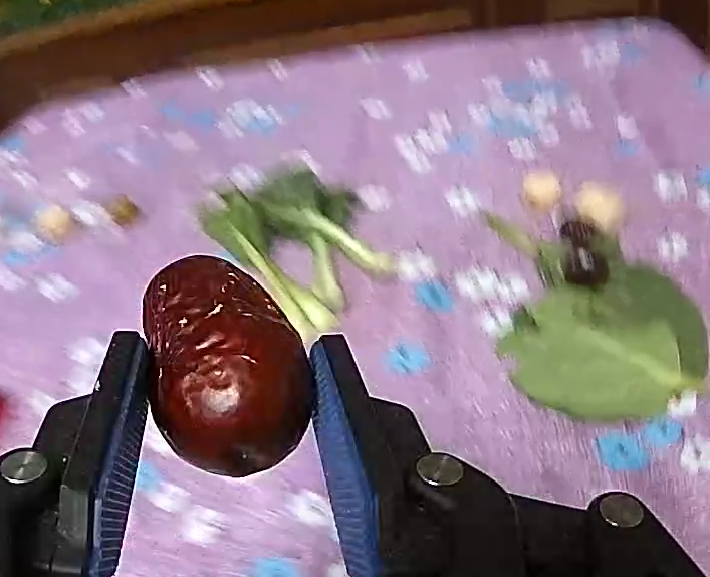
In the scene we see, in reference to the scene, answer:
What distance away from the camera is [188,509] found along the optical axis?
290mm

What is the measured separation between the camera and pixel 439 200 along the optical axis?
46.2cm

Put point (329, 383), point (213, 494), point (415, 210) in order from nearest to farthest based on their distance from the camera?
point (329, 383)
point (213, 494)
point (415, 210)

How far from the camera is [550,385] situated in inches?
12.36

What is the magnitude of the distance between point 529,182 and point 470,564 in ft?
1.298

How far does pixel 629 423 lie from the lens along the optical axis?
0.290 meters

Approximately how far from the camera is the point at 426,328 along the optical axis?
0.364 meters

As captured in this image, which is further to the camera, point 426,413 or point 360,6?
point 360,6

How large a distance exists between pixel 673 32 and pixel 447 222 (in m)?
0.423

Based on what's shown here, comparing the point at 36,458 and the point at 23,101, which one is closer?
the point at 36,458

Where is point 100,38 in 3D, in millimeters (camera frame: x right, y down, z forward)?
(-587, -583, 1272)

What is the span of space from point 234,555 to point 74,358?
191 mm

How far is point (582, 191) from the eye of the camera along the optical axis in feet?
1.442

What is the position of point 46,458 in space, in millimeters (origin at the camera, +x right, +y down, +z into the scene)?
(-42, 26, 77)

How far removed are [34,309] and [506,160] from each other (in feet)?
1.289

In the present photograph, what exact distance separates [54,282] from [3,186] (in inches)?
9.15

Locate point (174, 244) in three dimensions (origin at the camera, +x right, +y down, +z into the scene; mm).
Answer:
(-140, -33, 466)

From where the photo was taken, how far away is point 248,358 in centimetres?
10.7

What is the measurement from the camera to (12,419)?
0.342 m

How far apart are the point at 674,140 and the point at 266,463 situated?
482 millimetres

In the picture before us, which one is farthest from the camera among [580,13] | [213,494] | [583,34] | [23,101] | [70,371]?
[23,101]

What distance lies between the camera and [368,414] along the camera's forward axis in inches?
3.85

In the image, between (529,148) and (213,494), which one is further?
(529,148)
